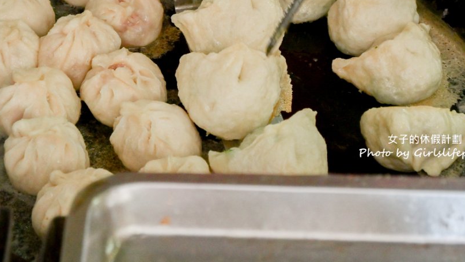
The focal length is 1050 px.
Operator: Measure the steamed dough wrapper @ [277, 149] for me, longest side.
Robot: 9.3 cm
